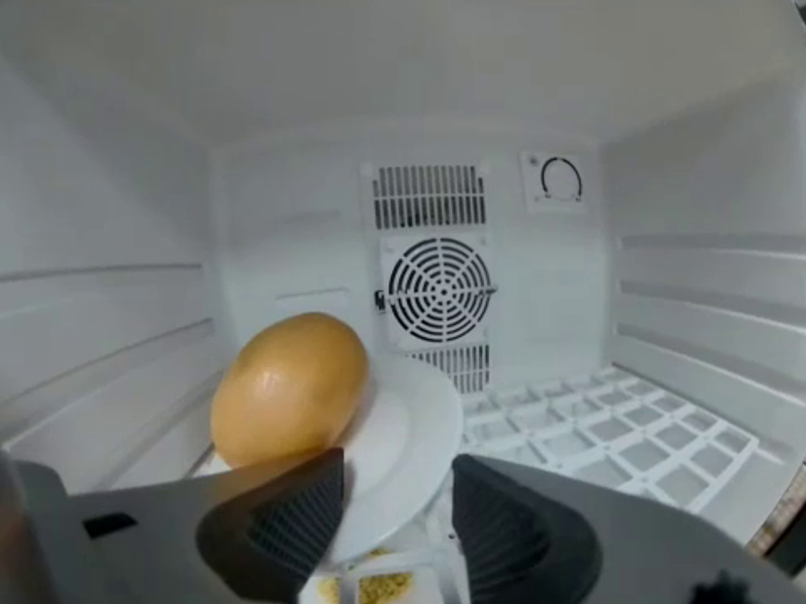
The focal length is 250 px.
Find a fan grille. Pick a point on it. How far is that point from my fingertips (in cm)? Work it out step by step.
Where the fingertips would meet: at (382, 443), depth: about 10.7 cm
Fan grille: at (439, 289), depth: about 18.9 cm
Forward = object depth - fingertip depth = 18.9 - 10.7 = 8.2 cm
Right of the fingertips: about 3.8 cm
Down from the fingertips: about -8.0 cm
Straight-line distance = sqrt(forward^2 + right^2 + down^2) = sqrt(8.2^2 + 3.8^2 + (-8.0)^2) = 12.1 cm
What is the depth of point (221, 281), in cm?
17.3
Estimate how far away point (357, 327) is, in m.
0.191
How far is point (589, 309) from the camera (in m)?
0.203
